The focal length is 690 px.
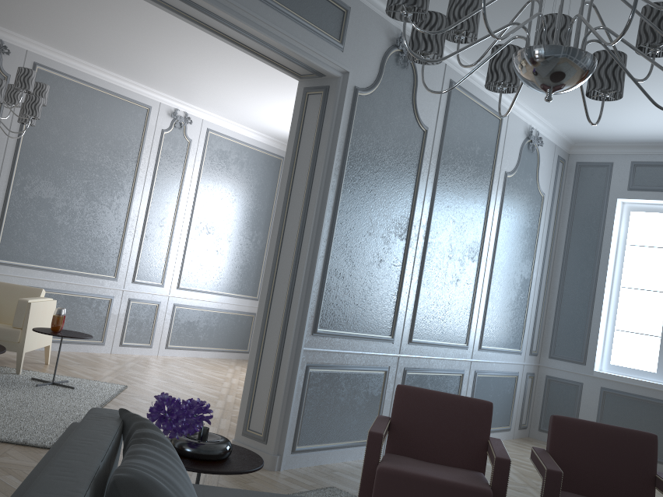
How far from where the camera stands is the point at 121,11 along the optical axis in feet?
16.4

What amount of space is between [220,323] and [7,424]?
451cm

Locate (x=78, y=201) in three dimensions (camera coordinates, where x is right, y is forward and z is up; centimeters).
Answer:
(-244, 665, 46)

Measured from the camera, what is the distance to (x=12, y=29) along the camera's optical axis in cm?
586

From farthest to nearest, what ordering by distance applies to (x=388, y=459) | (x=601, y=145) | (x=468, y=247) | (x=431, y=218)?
(x=601, y=145), (x=468, y=247), (x=431, y=218), (x=388, y=459)

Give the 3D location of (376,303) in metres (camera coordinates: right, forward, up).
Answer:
(0.28, 4.31, -0.34)

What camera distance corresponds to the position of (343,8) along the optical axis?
380 cm

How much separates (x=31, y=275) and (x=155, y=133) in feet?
6.33

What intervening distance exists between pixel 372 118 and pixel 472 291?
180cm

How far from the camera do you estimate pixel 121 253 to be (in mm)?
7047

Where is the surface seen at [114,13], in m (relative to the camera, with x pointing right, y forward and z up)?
(-1.60, 5.06, 1.73)

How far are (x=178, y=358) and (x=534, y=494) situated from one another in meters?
4.45

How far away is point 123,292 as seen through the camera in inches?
281

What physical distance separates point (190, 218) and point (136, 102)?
1409 mm

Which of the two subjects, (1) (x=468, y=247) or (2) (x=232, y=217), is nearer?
(1) (x=468, y=247)

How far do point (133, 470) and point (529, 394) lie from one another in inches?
226

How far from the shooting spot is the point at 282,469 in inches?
148

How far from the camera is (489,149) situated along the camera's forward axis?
5278mm

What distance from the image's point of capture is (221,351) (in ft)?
27.1

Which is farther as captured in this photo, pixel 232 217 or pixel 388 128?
pixel 232 217

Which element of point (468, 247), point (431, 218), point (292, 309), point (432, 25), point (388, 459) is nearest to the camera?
point (432, 25)

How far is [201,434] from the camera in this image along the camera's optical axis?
7.53ft

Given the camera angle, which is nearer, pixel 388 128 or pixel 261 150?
pixel 388 128
